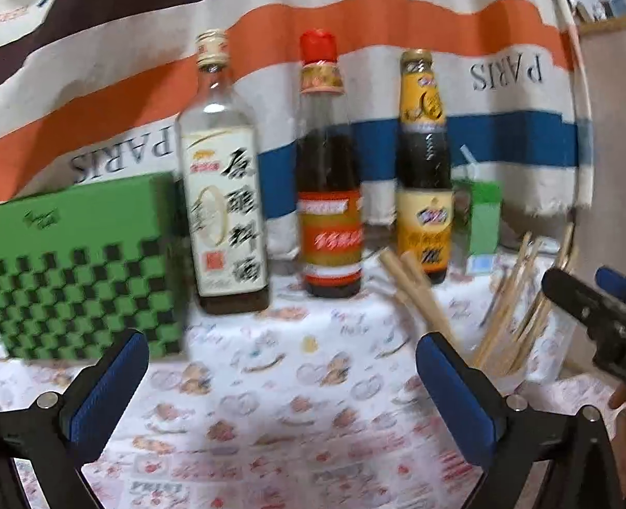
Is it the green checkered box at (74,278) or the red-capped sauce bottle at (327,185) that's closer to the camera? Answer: The green checkered box
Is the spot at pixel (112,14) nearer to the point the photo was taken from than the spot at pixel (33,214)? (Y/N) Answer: N
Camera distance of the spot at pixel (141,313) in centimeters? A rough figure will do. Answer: ~20 cm
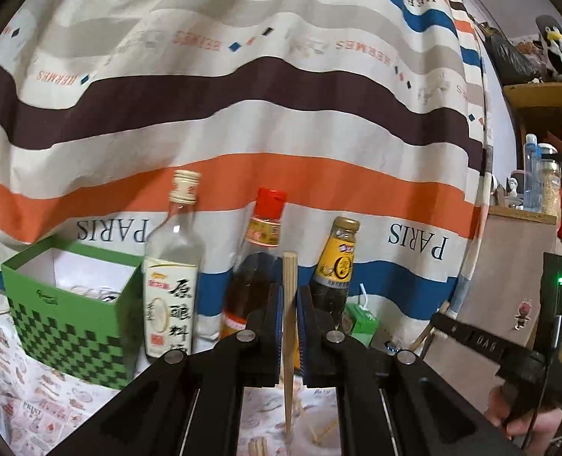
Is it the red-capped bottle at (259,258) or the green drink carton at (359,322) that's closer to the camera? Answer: The red-capped bottle
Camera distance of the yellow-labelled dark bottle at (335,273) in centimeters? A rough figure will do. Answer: ~28 cm
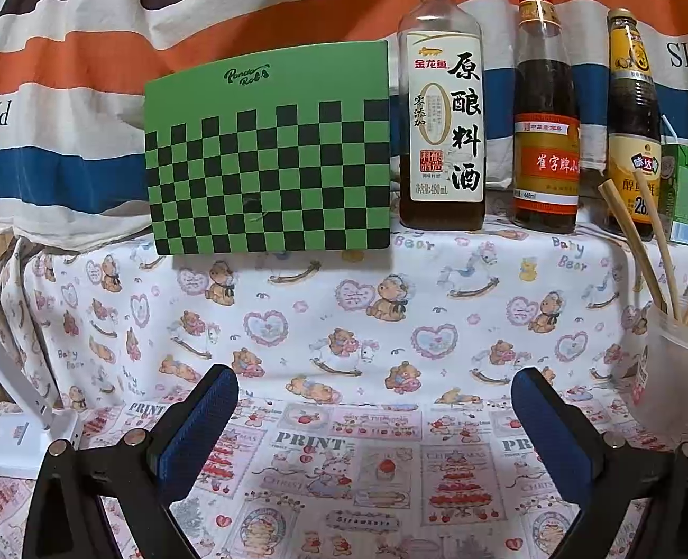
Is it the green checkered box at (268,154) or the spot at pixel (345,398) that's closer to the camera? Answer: The green checkered box at (268,154)
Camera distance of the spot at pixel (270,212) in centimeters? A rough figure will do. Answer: ~20 cm
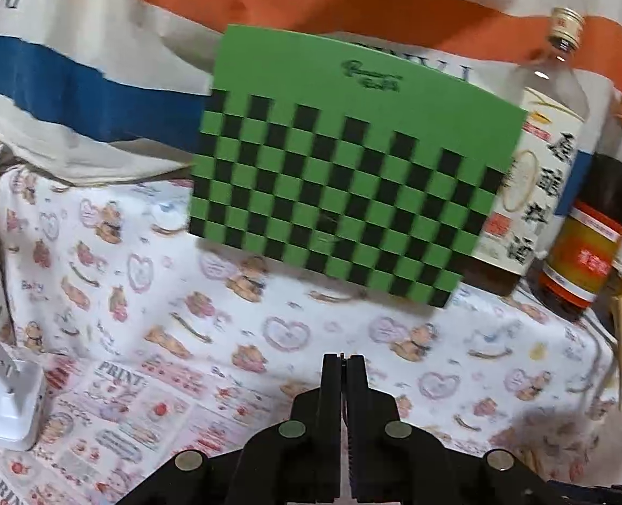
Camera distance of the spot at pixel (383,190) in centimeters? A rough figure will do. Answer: ~17 cm
